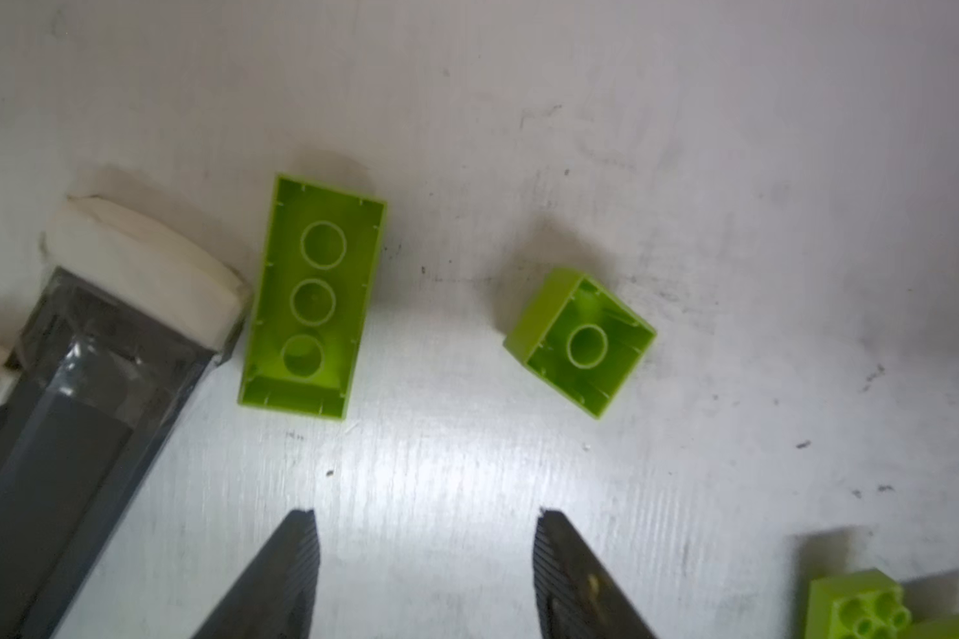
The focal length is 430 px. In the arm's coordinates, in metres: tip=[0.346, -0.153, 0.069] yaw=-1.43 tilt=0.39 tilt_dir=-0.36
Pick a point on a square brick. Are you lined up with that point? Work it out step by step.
Square brick: pixel (581, 344)
Going straight down, the gripper lands at: (395, 425)
Gap right in the image ≈ 0.055 m
Gap up in the image ≈ 0.029 m
Image right, in the arm's axes = (cos(yaw), sin(yaw)) = (cos(-1.43), sin(-1.43)) = (0.140, -0.990)
Image up, in the arm's axes = (-sin(yaw), cos(yaw)) = (0.990, 0.140)
Move = gap right * image right + gap up * image up = 0.055 * (0.140, -0.990) + 0.029 * (0.990, 0.140) = (0.036, -0.050) m
Target = tip + move = (0.346, -0.153) + (0.036, -0.050) = (0.382, -0.203) m
Distance to move = sqrt(0.036^2 + (-0.050)^2) = 0.062 m
Lined up (within 0.02 m)? 0.062 >= 0.02, so no
